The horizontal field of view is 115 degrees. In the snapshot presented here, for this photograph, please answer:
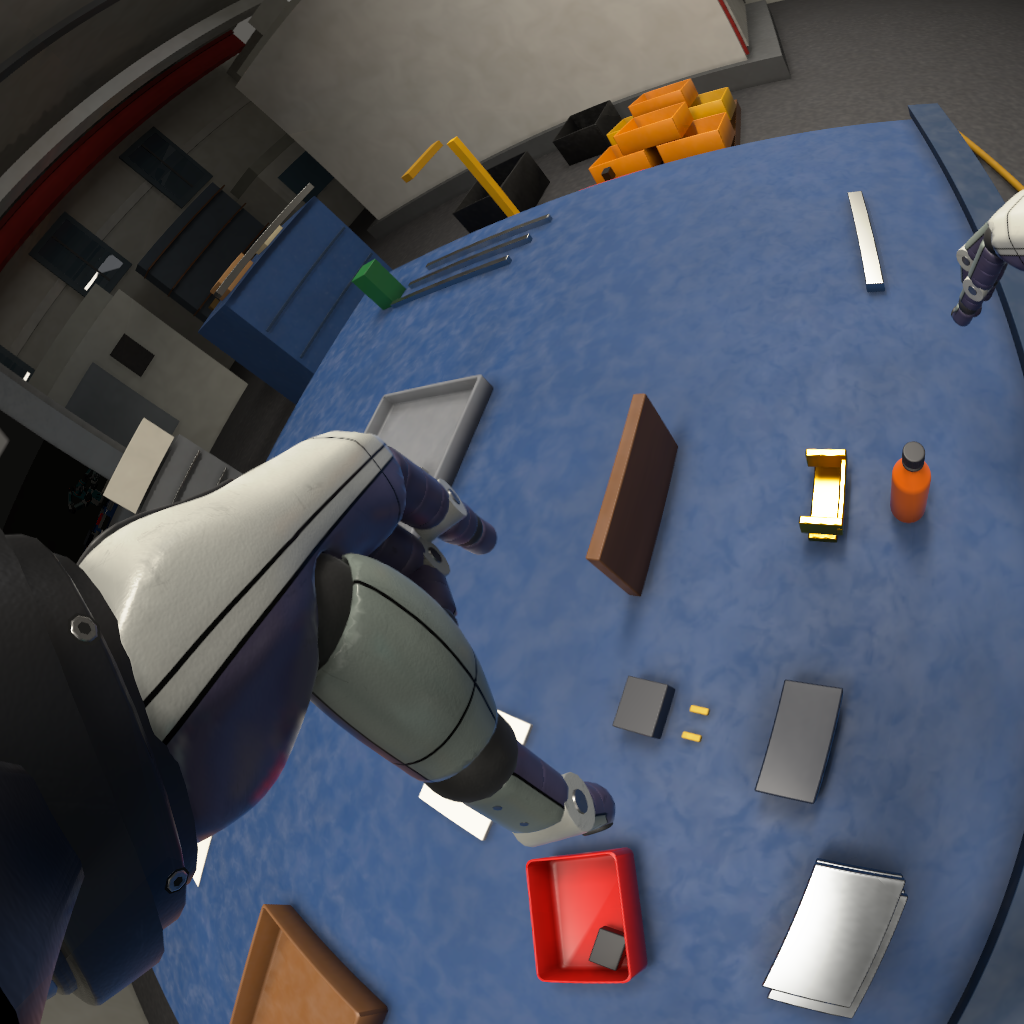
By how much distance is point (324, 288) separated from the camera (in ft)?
10.325

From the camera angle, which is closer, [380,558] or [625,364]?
[380,558]

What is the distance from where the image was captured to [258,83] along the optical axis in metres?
3.905

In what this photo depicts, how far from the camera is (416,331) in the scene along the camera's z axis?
137.8 centimetres

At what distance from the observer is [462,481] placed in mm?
921

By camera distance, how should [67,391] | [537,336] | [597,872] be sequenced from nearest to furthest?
[597,872] → [537,336] → [67,391]

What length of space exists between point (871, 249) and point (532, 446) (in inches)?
26.22

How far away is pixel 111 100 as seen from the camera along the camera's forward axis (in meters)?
3.431

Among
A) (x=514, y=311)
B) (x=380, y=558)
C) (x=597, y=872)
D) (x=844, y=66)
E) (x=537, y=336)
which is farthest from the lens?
(x=844, y=66)

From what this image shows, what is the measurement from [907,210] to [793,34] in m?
5.396

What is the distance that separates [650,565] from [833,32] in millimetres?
5869

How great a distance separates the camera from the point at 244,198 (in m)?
7.283

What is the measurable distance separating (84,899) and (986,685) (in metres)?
0.590

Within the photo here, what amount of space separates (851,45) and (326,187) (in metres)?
8.616

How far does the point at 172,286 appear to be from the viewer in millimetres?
6460

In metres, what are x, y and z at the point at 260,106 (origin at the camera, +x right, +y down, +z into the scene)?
(-3.026, -4.879, 4.237)

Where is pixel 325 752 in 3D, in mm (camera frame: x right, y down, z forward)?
(-333, 430, 801)

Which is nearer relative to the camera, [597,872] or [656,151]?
[597,872]

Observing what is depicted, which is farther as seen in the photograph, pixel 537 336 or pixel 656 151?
pixel 656 151

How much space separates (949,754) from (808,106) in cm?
392.7

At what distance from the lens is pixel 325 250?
310.1cm

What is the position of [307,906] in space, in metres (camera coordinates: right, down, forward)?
(-0.355, 0.685, 0.650)

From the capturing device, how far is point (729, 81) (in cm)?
283.2
